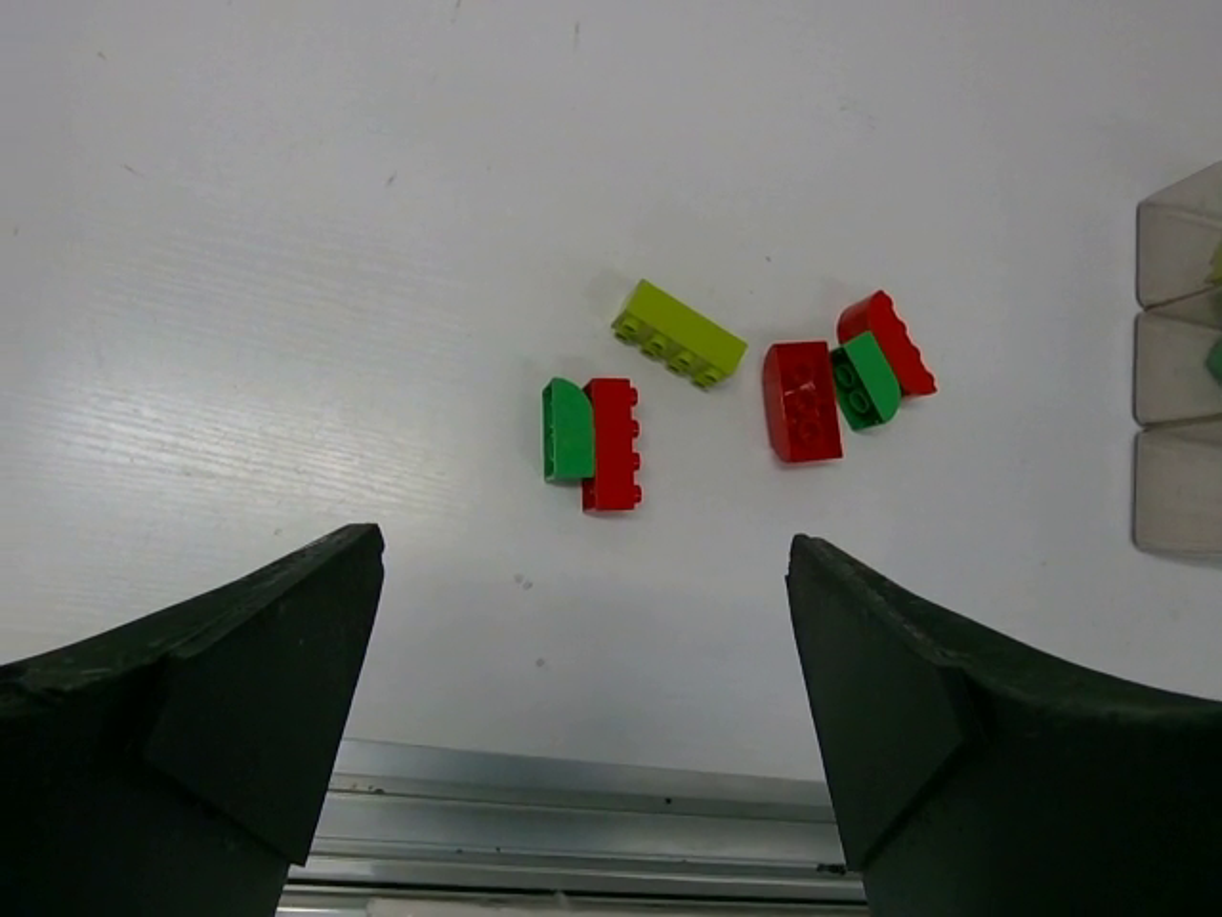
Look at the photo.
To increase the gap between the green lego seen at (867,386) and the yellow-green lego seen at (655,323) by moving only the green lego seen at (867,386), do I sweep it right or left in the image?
right
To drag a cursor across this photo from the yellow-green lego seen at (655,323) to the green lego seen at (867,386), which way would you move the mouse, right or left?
right
